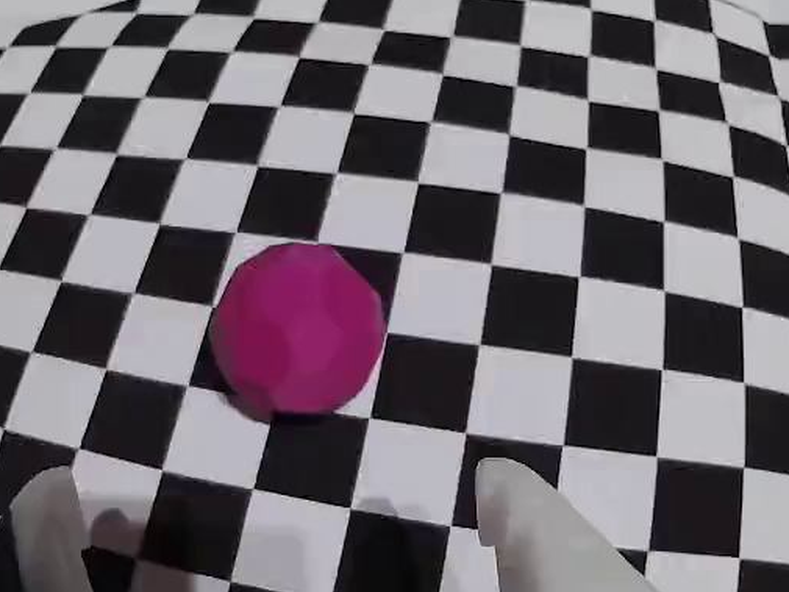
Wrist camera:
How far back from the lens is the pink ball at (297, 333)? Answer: Approximately 15 cm.
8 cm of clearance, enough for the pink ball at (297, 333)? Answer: Yes.
